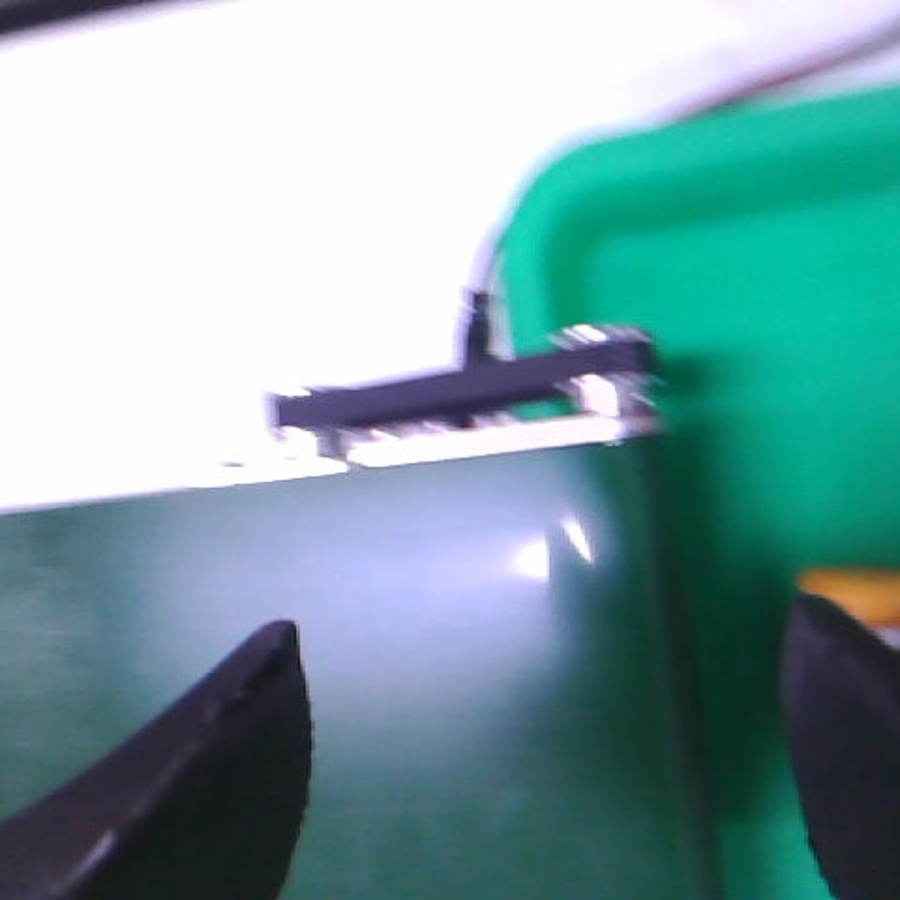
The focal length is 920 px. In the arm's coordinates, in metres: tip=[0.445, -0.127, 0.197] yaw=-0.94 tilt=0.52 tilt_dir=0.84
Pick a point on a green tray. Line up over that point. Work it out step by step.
Green tray: at (884, 282)
Where the gripper would land: (609, 624)
Offset right in the image ~ 0.084 m
Offset up in the image ~ 0.097 m
Image right, in the arm's axes = (cos(yaw), sin(yaw)) = (cos(-0.94), sin(-0.94)) = (0.590, -0.808)
Image up, in the arm's axes = (-sin(yaw), cos(yaw)) = (0.808, 0.590)
Move = offset right * image right + offset up * image up = 0.084 * (0.590, -0.808) + 0.097 * (0.808, 0.590) = (0.128, -0.011) m
Goal = tip + move = (0.445, -0.127) + (0.128, -0.011) = (0.573, -0.138) m
Length of the move = sqrt(0.128**2 + (-0.011)**2) = 0.128 m
Already lined up (within 0.02 m)? 0.128 >= 0.02, so no
